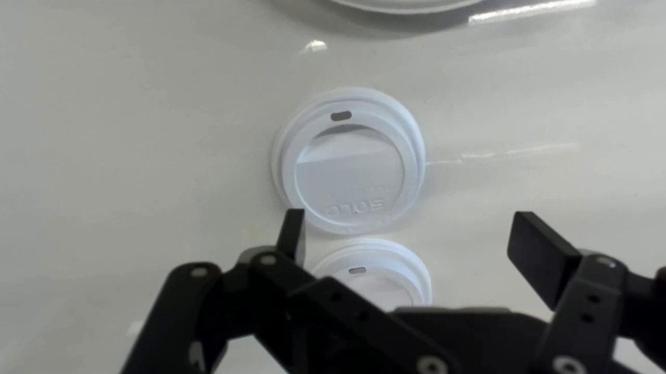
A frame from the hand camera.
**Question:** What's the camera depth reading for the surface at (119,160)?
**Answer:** 23.0 centimeters from the camera.

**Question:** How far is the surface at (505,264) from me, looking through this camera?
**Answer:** Roughly 25.7 centimeters.

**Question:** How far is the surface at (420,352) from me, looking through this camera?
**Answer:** 7.1 centimeters, roughly.

